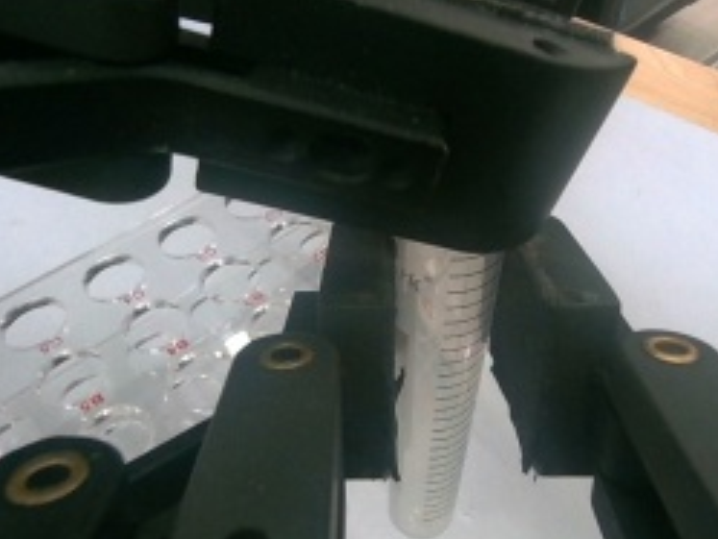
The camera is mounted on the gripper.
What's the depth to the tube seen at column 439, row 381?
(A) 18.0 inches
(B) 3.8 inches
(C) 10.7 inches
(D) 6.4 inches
B
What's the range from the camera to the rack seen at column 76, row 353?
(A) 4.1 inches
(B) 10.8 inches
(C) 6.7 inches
C
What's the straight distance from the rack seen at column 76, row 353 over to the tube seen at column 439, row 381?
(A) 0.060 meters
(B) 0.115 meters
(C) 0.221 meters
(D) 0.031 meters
B
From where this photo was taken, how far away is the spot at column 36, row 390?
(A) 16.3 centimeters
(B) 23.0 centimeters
A
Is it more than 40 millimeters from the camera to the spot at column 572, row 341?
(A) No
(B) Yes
B
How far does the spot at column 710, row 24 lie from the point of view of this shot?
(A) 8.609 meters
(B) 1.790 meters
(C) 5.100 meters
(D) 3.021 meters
B
